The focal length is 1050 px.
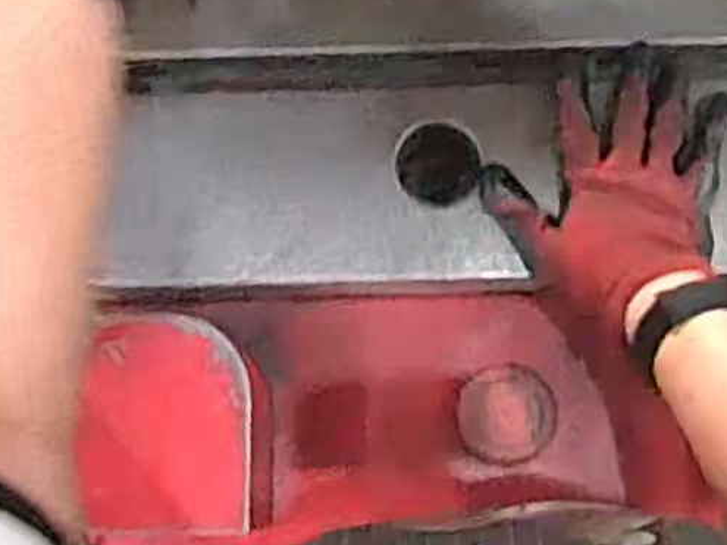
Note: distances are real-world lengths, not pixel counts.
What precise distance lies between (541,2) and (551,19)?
0.044ft

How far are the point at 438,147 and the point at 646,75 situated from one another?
0.13 m

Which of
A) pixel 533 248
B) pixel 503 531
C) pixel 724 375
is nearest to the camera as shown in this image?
pixel 503 531

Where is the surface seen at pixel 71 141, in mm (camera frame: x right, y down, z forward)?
(-97, -43, 359)

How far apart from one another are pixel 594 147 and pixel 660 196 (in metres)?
0.05

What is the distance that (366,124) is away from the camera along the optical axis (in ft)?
2.07

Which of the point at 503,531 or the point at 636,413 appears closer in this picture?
the point at 503,531

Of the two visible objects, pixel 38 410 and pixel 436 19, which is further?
pixel 436 19

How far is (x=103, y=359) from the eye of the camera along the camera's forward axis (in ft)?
1.89

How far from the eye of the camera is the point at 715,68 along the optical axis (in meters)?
0.61

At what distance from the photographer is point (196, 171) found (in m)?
0.63

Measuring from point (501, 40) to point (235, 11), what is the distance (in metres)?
0.16

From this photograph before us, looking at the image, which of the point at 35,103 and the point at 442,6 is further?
the point at 442,6

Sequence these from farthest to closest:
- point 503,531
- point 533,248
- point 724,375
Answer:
point 533,248 > point 724,375 > point 503,531

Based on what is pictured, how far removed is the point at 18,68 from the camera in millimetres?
346

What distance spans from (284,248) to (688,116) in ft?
0.82

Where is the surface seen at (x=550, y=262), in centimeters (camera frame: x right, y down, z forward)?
(10.5, -0.6, 58.7)

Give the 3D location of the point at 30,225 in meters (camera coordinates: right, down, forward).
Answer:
(-0.107, -0.015, 0.348)

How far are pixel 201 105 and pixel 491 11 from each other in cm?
18.6

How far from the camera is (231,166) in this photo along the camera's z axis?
24.75 inches

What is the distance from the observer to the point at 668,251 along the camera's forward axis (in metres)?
0.57

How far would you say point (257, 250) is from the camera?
640mm

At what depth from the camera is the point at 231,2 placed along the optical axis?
65.0 cm
